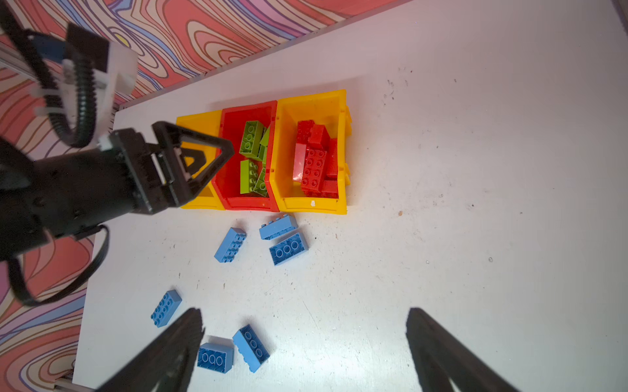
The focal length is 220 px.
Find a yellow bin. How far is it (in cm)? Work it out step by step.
Location: (323, 108)
Edge pixels: (272, 150), (344, 152)
Size in pixels = sqrt((344 - 272)^2 + (152 - 150)^2) = 72 px
Physical size ≈ 12.0 cm
Distance from the camera = focal length * physical size / size in pixels = 220 * 12.0 / 72 = 36.7 cm
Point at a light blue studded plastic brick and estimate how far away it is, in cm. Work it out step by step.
Location: (280, 226)
Edge pixels: (260, 235), (295, 219)
Size in pixels = sqrt((295 - 260)^2 + (235 - 219)^2) = 38 px
Physical size ≈ 7.0 cm
Distance from the camera = focal length * physical size / size in pixels = 220 * 7.0 / 38 = 40.5 cm
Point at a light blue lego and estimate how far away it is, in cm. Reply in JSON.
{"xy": [168, 304], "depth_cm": 45.6}
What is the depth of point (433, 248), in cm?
32.9
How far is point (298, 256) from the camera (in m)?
0.400
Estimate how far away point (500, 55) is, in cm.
34.9
